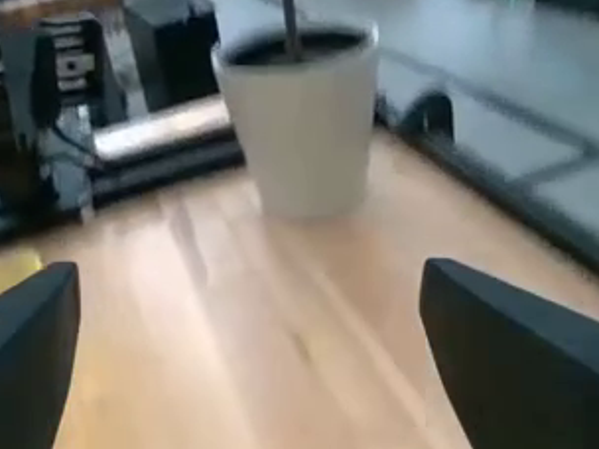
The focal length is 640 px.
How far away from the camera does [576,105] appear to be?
2759mm

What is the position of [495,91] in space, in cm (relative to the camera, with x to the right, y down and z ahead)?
(85.6, -59.5, 296.6)

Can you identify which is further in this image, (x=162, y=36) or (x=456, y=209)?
(x=162, y=36)

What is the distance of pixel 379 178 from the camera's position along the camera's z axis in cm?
59.1

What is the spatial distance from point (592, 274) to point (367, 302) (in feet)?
0.47

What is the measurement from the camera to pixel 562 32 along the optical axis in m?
3.46

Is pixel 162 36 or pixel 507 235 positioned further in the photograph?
pixel 162 36

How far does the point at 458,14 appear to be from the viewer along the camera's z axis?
12.883 feet

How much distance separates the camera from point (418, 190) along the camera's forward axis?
56.7cm

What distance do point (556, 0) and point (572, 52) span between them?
638 millimetres

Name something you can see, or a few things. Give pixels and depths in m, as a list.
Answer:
- white pot [302,123]: 0.482 m

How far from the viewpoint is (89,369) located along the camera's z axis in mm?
425

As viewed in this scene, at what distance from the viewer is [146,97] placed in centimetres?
255.6

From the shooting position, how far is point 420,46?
3574mm

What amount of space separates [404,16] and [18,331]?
4225 millimetres

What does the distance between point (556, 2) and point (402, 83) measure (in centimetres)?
119.8

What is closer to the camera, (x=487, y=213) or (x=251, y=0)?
(x=487, y=213)

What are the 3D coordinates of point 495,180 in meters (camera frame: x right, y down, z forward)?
(0.153, -0.036, 0.536)
